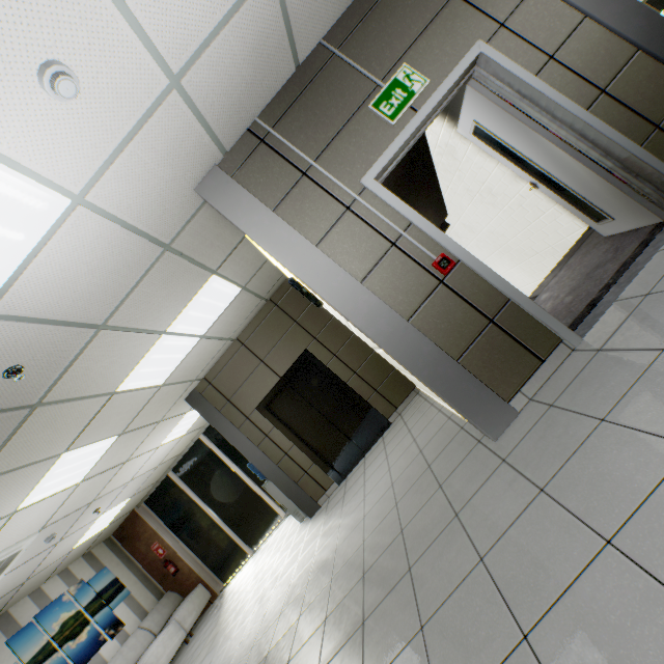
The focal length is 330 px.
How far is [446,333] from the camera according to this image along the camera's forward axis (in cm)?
269

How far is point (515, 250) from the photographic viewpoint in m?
6.37

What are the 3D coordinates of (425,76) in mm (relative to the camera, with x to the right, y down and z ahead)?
(802, -2185, 2836)

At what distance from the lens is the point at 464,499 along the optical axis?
93.0 inches

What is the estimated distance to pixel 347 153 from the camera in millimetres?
2863

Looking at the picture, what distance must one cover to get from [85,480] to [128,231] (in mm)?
4772

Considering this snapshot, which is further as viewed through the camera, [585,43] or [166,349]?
[166,349]

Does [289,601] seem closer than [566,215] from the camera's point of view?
Yes

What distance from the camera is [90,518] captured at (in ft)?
22.4

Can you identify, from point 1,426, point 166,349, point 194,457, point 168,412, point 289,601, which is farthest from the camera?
point 194,457

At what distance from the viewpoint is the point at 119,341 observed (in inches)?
141

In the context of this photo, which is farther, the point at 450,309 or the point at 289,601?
the point at 289,601

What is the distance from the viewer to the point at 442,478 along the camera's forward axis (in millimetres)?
2869

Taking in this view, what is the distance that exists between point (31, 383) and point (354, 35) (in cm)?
421

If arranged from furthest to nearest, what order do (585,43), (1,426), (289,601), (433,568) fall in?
(289,601)
(1,426)
(585,43)
(433,568)

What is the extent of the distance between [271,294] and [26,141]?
4.63 meters

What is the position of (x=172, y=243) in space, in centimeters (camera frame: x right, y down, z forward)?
(-154, -86, 322)

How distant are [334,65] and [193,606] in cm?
1115

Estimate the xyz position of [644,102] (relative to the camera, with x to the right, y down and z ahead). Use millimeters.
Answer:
(2492, -1831, 2645)

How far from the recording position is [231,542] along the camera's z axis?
9.12 meters

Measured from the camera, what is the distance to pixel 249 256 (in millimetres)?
4633

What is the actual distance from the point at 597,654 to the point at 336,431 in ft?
17.5

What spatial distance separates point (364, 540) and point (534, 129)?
13.7ft
